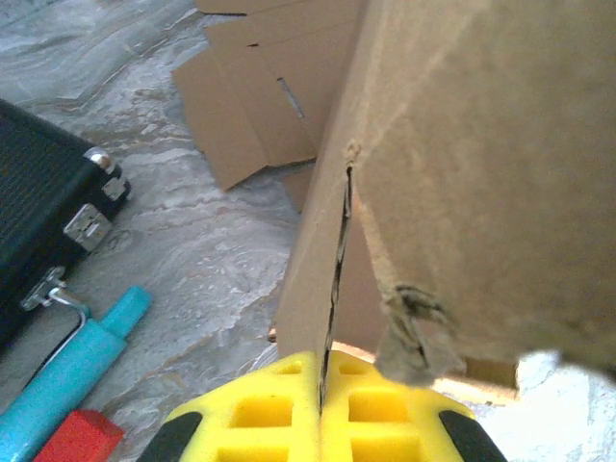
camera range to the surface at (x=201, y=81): 15.1 inches
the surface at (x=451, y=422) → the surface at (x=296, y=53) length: 16.5 inches
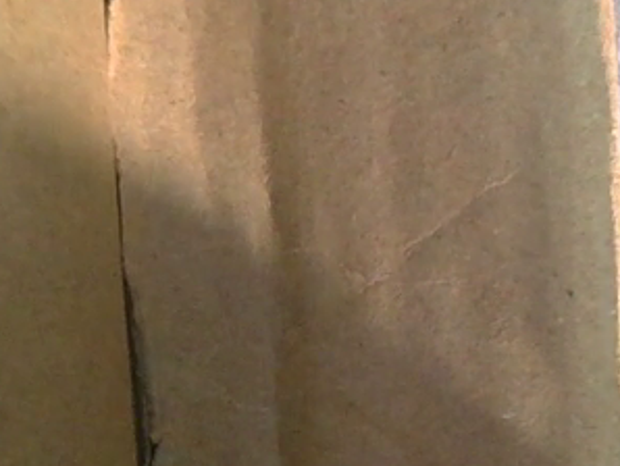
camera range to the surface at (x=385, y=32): 2.9 inches
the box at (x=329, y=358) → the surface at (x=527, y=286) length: 0.7 inches
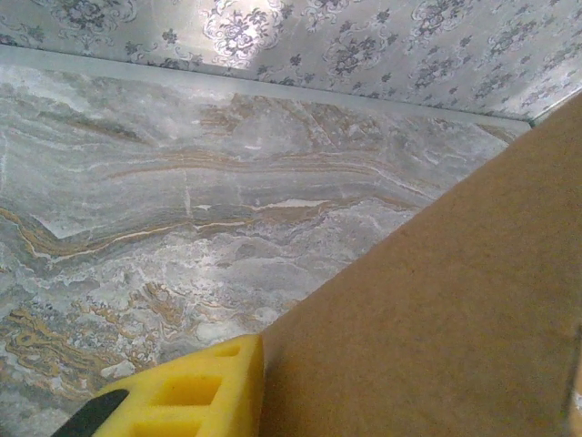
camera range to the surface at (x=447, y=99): 18.6 inches
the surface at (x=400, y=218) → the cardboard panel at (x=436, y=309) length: 11.7 inches
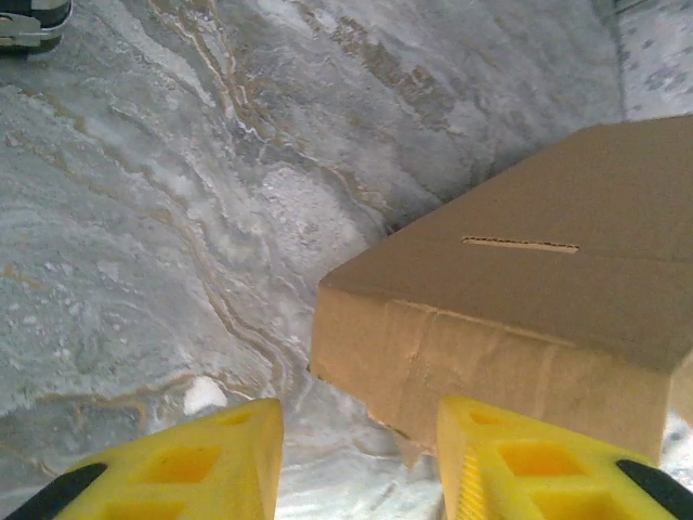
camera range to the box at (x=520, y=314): 5.7 inches
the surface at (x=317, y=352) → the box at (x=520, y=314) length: 4.6 inches
